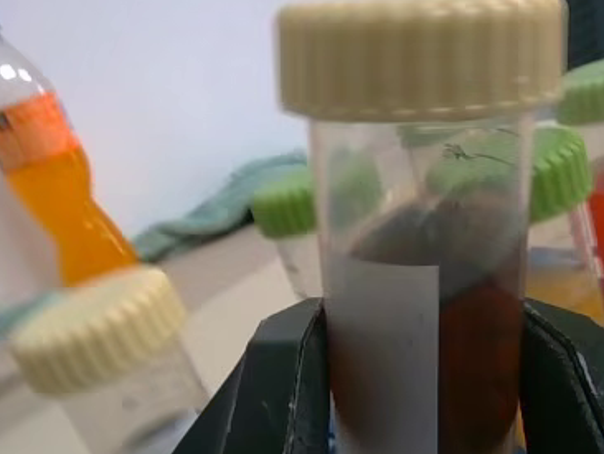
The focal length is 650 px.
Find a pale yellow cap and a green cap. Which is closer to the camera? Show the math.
Pale yellow cap: at (453, 55), depth ~ 6.6 cm
Green cap: at (563, 185), depth ~ 13.4 cm
Comparison: 6.6 < 13.4
Closer: pale yellow cap
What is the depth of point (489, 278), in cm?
7.7
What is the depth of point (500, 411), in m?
0.086
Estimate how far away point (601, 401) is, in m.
0.067
